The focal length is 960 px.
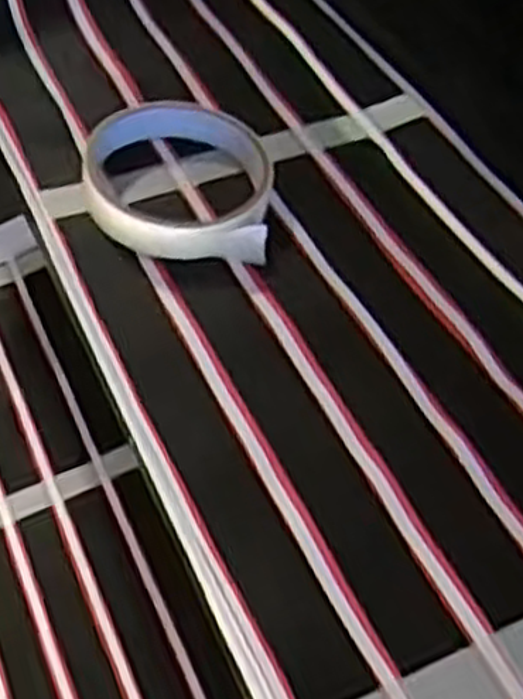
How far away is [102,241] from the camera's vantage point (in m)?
0.417

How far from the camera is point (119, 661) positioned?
0.630 meters

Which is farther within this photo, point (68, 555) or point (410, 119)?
point (68, 555)

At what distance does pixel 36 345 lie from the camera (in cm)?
74.4

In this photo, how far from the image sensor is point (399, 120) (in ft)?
1.590

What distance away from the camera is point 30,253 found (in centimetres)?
77.8

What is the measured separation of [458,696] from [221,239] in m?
0.189

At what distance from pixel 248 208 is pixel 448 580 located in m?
0.166

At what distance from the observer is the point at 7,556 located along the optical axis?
0.648 metres

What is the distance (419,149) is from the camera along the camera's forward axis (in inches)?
18.88

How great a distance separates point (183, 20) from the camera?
21.47 inches

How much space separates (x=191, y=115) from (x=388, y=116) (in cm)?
10.6

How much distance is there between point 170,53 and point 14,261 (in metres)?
0.302

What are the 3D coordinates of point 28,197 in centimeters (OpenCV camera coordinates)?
(-10.3, -6.7, 41.4)

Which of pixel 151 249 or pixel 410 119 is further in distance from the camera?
pixel 410 119

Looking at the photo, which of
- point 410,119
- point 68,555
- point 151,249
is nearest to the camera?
point 151,249

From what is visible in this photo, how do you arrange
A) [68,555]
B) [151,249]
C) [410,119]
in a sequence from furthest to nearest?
1. [68,555]
2. [410,119]
3. [151,249]

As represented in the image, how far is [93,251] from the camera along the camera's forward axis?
16.27 inches

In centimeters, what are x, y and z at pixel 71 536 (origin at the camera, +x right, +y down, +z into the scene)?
(-12.6, 12.1, 65.6)

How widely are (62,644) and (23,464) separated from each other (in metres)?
0.119

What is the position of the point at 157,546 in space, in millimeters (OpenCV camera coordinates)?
(-69, 127, 658)
